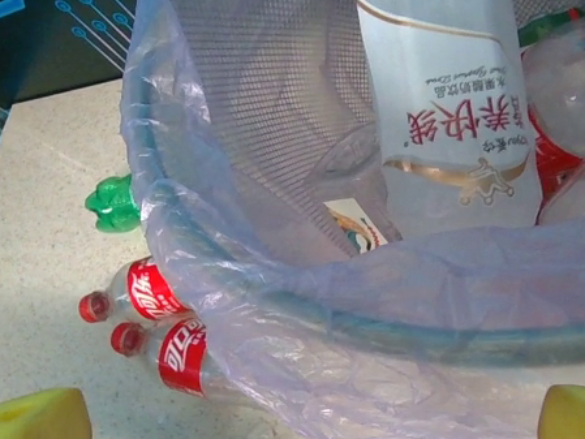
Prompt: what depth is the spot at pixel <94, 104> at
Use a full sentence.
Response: Measured from the camera, the spot at pixel <94, 104> is 720 mm away.

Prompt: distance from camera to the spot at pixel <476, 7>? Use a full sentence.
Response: Looking through the camera, the spot at pixel <476, 7> is about 191 mm away.

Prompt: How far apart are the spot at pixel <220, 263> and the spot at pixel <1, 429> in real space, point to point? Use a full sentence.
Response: The distance of the spot at pixel <220, 263> from the spot at pixel <1, 429> is about 75 mm.

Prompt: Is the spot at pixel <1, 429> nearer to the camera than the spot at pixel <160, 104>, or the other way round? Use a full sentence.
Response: Depth-wise, of the spot at pixel <160, 104> and the spot at pixel <1, 429>, the nearer is the spot at pixel <1, 429>.

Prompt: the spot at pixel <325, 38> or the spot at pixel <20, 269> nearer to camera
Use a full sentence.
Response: Of the spot at pixel <325, 38> and the spot at pixel <20, 269>, the shallower in depth is the spot at pixel <325, 38>.

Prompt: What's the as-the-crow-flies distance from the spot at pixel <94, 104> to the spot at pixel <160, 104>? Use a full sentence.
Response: From the spot at pixel <94, 104> to the spot at pixel <160, 104> it is 589 mm.

